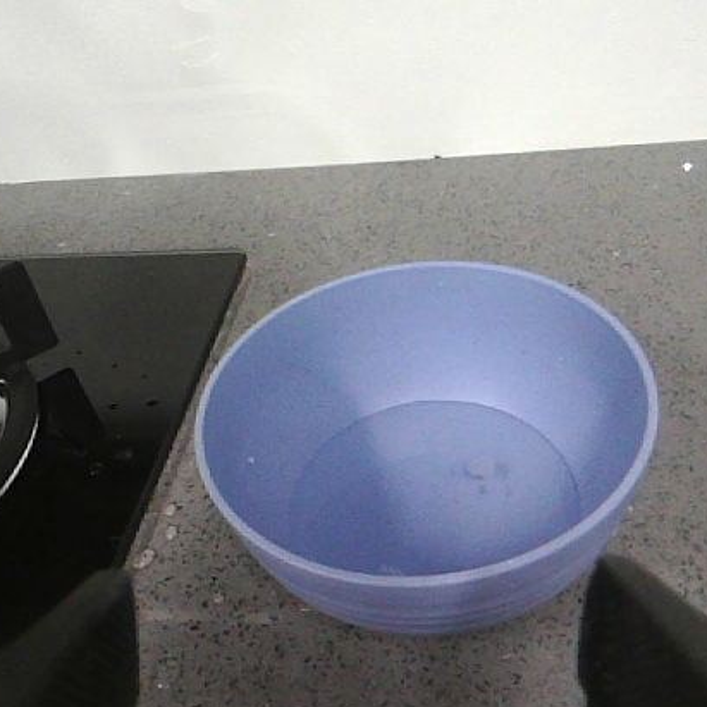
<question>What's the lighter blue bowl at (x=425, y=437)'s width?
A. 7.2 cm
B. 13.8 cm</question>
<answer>B</answer>
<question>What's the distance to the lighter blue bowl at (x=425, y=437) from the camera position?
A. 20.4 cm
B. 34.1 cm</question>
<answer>B</answer>
